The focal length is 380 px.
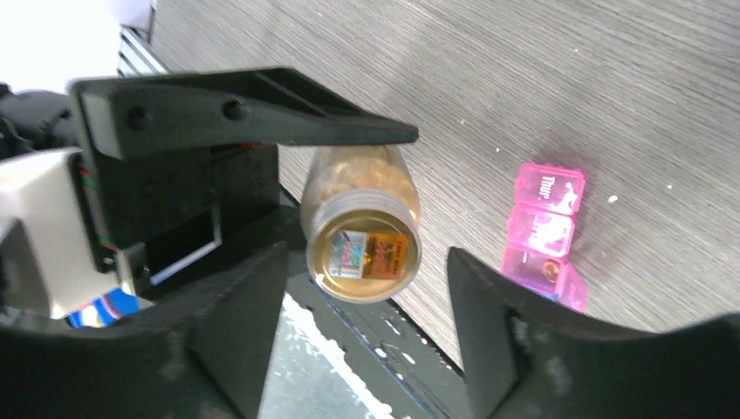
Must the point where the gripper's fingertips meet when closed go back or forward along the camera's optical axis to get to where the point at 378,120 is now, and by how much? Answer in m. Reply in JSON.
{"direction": "forward", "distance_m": 0.020}

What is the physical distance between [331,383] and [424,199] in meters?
0.261

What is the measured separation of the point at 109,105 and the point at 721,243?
0.969 ft

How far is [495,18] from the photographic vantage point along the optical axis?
257 millimetres

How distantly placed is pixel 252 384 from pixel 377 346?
0.973 ft

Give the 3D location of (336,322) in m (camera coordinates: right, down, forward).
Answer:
(-0.039, 0.123, 0.414)

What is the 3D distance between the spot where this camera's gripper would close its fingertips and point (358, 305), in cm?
25.7

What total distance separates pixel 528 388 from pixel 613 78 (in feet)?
0.729

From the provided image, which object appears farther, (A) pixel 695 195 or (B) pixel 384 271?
(A) pixel 695 195

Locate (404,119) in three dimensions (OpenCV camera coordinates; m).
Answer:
(0.027, -0.077, 0.317)

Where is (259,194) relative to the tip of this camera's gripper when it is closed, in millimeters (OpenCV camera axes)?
(-58, -26, 55)

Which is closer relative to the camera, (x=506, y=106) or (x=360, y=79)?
(x=506, y=106)

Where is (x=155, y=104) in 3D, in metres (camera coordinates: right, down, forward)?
(-0.070, -0.034, 0.120)

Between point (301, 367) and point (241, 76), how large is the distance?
401mm

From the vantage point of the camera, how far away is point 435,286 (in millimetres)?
332

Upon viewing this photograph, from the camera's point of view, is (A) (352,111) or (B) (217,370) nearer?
(B) (217,370)

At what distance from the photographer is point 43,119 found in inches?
6.96

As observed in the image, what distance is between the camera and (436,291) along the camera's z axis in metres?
0.331

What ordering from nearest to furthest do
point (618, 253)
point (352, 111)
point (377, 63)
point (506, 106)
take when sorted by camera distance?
point (352, 111) < point (618, 253) < point (506, 106) < point (377, 63)

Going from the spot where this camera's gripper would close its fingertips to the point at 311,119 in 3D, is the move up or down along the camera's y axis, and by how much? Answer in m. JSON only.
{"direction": "up", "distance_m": 0.054}

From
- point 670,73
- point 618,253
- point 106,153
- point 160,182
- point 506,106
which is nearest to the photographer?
point 106,153

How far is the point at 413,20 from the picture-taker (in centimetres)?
29.4

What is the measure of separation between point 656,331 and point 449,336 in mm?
151

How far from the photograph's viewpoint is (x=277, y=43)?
38.7 cm

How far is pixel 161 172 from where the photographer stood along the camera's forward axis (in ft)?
0.478

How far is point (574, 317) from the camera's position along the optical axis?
0.256 ft

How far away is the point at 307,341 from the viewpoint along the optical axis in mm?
453
